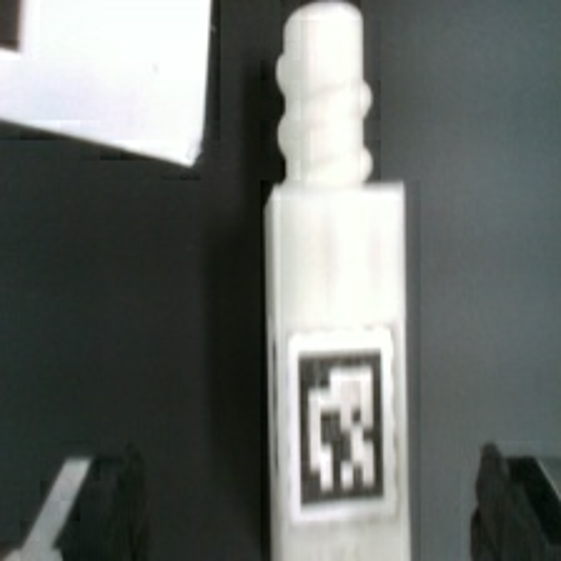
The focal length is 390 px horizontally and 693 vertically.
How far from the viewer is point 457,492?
0.406 feet

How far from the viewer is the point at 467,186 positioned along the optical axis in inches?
4.89

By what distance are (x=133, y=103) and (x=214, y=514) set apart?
6.9cm

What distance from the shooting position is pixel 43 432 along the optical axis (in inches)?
4.27

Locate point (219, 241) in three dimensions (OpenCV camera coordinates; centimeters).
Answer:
(-1.9, -0.6, 11.4)

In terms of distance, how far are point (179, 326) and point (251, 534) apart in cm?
4.0

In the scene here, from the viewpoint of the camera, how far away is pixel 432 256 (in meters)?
0.12

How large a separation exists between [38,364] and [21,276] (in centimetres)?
1.4

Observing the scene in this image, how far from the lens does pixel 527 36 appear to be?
12.6 centimetres

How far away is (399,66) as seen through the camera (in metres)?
0.12

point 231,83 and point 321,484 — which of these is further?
point 231,83

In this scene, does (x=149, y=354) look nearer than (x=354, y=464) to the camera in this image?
No

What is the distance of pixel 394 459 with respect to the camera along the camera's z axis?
0.09 meters

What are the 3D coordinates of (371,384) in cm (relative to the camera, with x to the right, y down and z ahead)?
(2.0, 1.4, 8.9)

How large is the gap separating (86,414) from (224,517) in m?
0.04

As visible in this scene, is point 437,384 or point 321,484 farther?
point 437,384

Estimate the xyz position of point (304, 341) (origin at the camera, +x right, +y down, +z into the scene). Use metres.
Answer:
(0.004, 0.008, 0.088)

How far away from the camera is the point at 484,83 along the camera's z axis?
125 mm

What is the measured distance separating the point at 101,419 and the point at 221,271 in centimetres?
4.0

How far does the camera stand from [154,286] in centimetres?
11.2

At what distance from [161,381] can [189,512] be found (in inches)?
0.88
